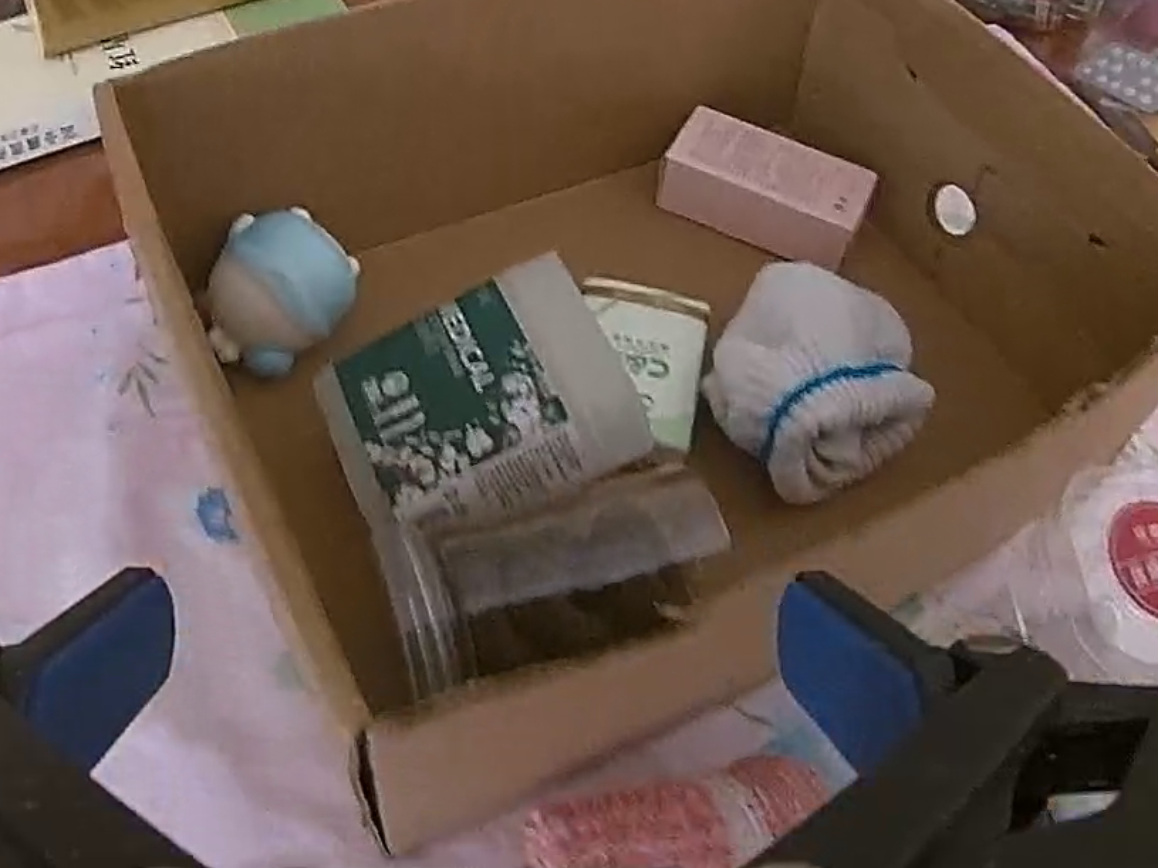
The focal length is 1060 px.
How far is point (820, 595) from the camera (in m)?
0.127
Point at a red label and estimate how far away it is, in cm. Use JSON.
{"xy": [1151, 530], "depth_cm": 27.9}
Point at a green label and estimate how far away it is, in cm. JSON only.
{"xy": [476, 394], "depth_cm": 29.0}
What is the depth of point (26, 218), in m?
0.406
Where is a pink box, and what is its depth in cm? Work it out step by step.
Location: (767, 181)
Edge pixels: (667, 152), (860, 228)
Span in the image = √((860 − 667)² + (228 − 152)²) = 207 px
Physical span ≈ 7.9 cm
Depth = focal length × physical span / span in the image = 1060 × 7.9 / 207 = 40.5 cm
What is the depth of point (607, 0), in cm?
35.9
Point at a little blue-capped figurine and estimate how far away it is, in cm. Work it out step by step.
Location: (277, 287)
Edge pixels: (223, 244), (321, 341)
Span in the image = √((321 − 223)² + (341 − 244)²) = 138 px
Physical span ≈ 4.5 cm
Depth = focal length × physical span / span in the image = 1060 × 4.5 / 138 = 34.6 cm
